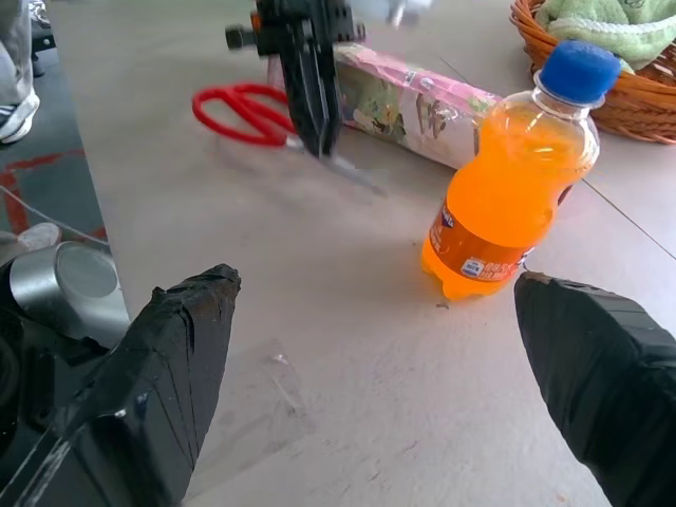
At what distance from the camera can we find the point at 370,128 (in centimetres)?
34.6

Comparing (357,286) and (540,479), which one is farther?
(357,286)

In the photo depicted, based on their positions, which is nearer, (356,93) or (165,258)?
(165,258)

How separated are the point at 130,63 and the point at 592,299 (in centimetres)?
43.5

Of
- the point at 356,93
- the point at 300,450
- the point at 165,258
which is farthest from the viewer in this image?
the point at 356,93

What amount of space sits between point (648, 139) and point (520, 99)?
29.7 centimetres

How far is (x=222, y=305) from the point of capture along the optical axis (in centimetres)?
9.2

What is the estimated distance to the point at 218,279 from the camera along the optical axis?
0.096m

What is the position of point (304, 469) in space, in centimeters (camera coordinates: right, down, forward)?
(-1.3, 10.3, 19.7)

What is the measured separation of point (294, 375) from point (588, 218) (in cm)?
25.8

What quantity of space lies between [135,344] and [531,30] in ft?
1.517

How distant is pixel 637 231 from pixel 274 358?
29.1 cm

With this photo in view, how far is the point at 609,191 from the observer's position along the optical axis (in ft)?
1.134

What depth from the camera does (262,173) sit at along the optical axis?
31.4cm

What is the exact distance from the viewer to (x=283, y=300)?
9.92 inches

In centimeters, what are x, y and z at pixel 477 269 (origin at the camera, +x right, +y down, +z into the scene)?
(8.1, 1.0, 23.2)

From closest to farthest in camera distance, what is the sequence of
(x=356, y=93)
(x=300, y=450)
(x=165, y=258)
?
(x=300, y=450) < (x=165, y=258) < (x=356, y=93)

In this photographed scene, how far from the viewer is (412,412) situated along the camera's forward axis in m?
0.219

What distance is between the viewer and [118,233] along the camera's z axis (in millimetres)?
271

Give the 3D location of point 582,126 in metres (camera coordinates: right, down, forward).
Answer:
(0.106, -0.054, 0.176)

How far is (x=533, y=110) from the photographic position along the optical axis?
0.179 meters

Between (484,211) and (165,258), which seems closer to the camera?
(484,211)

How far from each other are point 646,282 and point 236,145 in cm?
31.6
